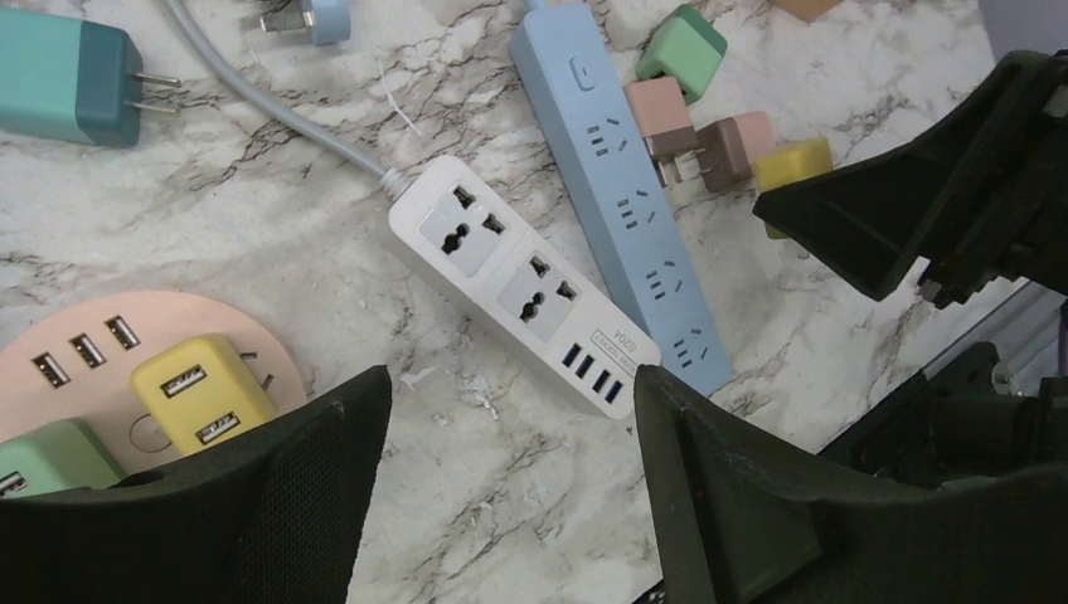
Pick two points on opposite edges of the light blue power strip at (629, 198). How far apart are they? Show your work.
Actual size: about 4.9 cm
Edges: (579, 219), (659, 186)
Size in pixels = sqrt((659 - 579)^2 + (219 - 186)^2) = 87 px
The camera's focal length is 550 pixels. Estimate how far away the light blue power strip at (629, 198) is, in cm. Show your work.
Depth = focal length * actual size / size in pixels = 550 * 4.9 / 87 = 31.0 cm
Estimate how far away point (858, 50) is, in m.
0.432
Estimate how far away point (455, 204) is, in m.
0.254
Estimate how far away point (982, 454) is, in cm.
39.1
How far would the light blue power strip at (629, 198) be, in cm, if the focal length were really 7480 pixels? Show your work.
Depth = focal length * actual size / size in pixels = 7480 * 4.9 / 87 = 421.3 cm
